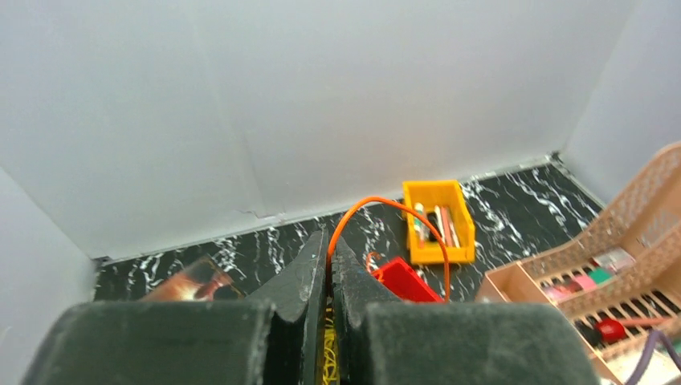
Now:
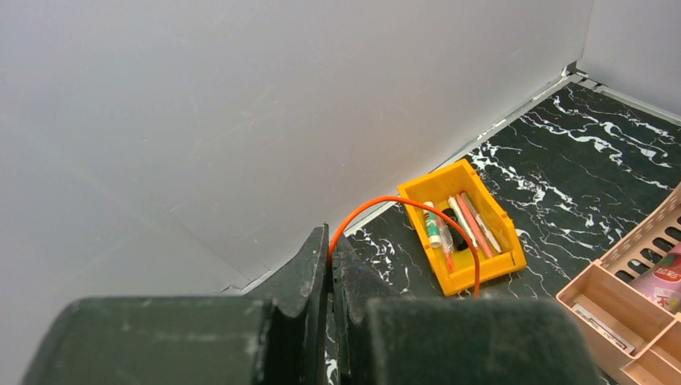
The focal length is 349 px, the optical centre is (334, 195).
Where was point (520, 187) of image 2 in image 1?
[488, 217]
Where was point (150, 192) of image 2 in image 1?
[243, 113]
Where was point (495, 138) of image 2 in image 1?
[484, 182]
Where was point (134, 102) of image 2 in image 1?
[267, 50]
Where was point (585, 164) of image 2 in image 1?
[537, 217]
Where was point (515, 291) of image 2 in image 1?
[460, 279]
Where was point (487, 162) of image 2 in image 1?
[472, 194]
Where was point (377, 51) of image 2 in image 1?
[424, 83]
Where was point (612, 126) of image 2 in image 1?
[565, 200]
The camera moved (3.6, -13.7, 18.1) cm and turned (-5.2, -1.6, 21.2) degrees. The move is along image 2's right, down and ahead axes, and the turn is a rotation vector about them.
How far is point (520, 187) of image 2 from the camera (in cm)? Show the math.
Match in image 1: (488, 217)
Lens distortion: small
Corrected for the turn = (488, 217) rotated by (5.2, 1.6, -21.2) degrees = (492, 126)
Parallax in y = 126 - 187 = -61 px
Pixels from centre = 126 - 195 = -69 px
Depth = (focal length * move down - pixels from centre * move ahead) / parallax = (349 * (-13.7) - (-69) * 18.1) / (-61) = (-4781.3 - (-1248.9)) / (-61) = -3532.4 / (-61) = 57.9 cm
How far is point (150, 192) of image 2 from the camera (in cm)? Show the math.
Match in image 1: (243, 113)
Lens distortion: small
Corrected for the turn = (243, 113) rotated by (5.2, 1.6, -21.2) degrees = (222, 118)
Parallax in y = 118 - 192 = -74 px
Pixels from centre = 118 - 195 = -77 px
Depth = (focal length * move down - pixels from centre * move ahead) / parallax = (349 * (-13.7) - (-77) * 18.1) / (-74) = (-4781.3 - (-1393.7)) / (-74) = -3387.6 / (-74) = 45.8 cm
